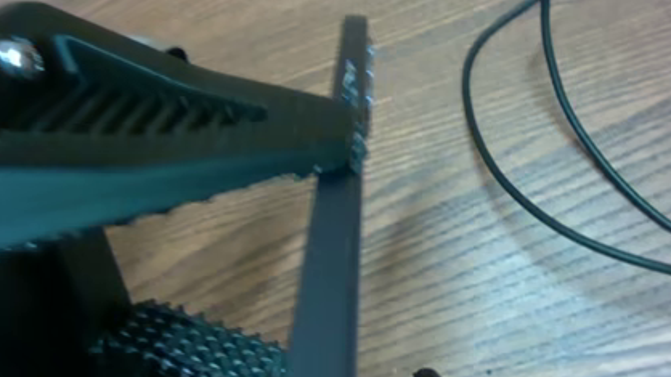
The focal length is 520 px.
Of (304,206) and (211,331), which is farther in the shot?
(304,206)

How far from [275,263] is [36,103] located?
8.88 inches

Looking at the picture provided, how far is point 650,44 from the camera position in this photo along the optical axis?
293 millimetres

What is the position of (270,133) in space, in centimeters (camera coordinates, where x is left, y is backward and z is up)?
(1.0, -8.5, 0.9)

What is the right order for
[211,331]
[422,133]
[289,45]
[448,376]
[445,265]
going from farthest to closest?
[289,45] > [422,133] > [445,265] > [448,376] > [211,331]

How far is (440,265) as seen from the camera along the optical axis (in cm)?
28.2

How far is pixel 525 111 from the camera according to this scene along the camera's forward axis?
0.30m

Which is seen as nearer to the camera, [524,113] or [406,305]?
[406,305]

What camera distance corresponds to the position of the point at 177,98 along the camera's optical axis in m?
0.10

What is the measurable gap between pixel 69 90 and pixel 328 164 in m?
0.05

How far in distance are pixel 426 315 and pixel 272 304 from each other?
9.0 centimetres

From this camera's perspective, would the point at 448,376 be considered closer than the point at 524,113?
Yes

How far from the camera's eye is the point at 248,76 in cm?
37.3

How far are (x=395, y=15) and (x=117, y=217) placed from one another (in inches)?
12.31

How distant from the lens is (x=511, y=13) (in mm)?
327

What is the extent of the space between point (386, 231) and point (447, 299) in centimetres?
5.2

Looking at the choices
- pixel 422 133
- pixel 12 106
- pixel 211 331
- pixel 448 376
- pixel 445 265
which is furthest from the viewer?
pixel 422 133

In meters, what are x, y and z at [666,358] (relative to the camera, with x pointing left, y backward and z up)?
(-0.156, -0.233, -0.080)

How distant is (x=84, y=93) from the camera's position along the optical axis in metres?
0.10

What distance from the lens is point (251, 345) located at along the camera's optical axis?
15.1cm

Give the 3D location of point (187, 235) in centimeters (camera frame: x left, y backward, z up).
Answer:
(9.4, -33.8, -3.0)

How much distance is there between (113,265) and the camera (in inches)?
6.36
